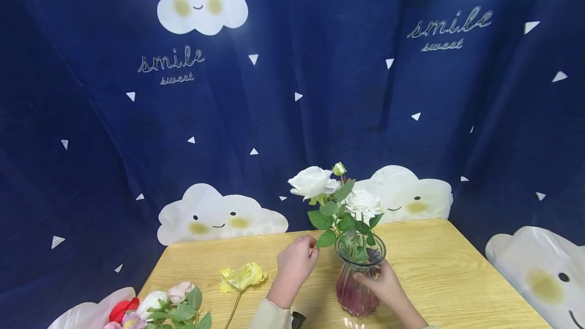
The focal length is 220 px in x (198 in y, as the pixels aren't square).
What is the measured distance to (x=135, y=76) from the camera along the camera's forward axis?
486 millimetres

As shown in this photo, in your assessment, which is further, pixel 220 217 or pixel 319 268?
pixel 220 217

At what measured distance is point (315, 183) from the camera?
391 mm

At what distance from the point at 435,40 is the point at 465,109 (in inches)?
7.95

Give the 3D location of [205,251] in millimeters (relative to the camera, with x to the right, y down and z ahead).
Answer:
(-288, 332, 749)

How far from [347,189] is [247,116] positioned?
1.049 ft

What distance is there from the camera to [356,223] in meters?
0.467

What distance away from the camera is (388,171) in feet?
2.167

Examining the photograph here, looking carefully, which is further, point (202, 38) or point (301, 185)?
point (202, 38)

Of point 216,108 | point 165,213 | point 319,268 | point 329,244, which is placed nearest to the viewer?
point 329,244

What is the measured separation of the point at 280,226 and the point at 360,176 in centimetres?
33.4

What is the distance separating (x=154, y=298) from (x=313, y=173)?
53.6 centimetres

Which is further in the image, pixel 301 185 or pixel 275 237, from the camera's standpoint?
pixel 275 237

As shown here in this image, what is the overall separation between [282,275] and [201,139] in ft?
1.416

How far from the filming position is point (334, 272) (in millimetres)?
615

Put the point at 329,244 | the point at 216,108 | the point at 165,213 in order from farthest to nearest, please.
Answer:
the point at 165,213, the point at 216,108, the point at 329,244

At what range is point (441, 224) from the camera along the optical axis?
72.2cm

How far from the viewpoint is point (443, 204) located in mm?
718

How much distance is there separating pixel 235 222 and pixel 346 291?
41.8cm

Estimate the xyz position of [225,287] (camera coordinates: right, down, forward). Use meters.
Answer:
(-0.181, 0.385, 0.613)

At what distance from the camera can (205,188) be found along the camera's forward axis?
27.00 inches

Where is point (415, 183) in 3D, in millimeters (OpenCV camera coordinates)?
(381, 66, 667)

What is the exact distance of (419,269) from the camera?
59.7cm
